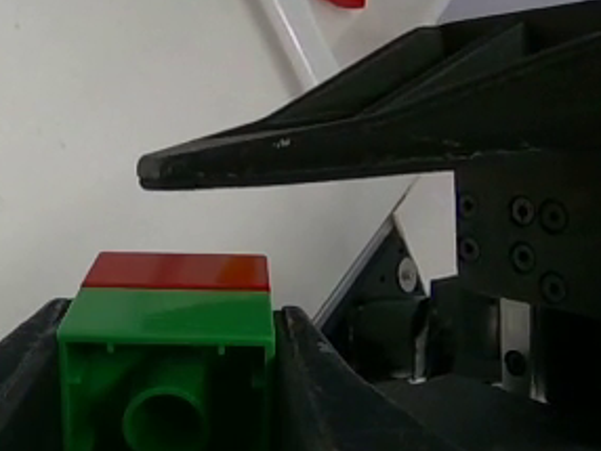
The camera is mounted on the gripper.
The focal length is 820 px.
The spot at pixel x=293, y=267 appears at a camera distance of 60.2cm.
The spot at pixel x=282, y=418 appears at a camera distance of 10.9cm.
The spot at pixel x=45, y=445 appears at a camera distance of 10.9cm.
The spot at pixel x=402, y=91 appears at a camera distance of 16.4cm.
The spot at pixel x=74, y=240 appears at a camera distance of 44.5cm.
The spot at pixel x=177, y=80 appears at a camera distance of 51.9cm.
